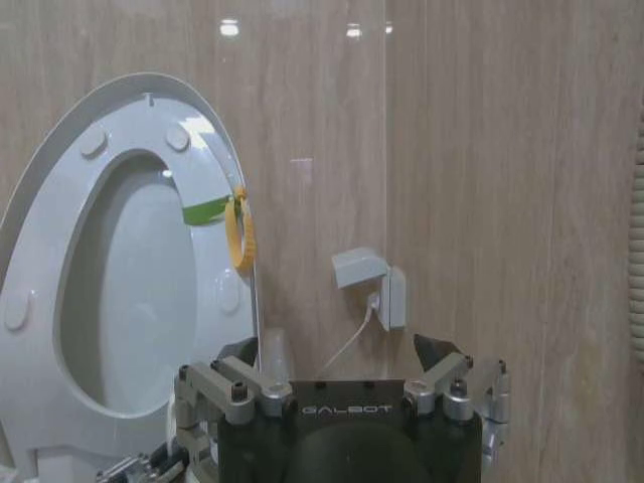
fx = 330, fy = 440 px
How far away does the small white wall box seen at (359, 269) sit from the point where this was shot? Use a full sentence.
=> Seen from the camera, the small white wall box seen at (359, 269) lies at a depth of 63.8 cm.
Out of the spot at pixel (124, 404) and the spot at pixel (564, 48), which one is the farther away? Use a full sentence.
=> From the camera's viewpoint, the farther of the spot at pixel (124, 404) and the spot at pixel (564, 48) is the spot at pixel (124, 404).
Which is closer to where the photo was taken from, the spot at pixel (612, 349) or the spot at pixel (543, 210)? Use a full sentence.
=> Comparing how far the spot at pixel (612, 349) and the spot at pixel (543, 210) are from the camera, the nearer is the spot at pixel (612, 349).
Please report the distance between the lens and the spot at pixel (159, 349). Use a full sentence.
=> From the lens, the spot at pixel (159, 349) is about 52.2 cm away.
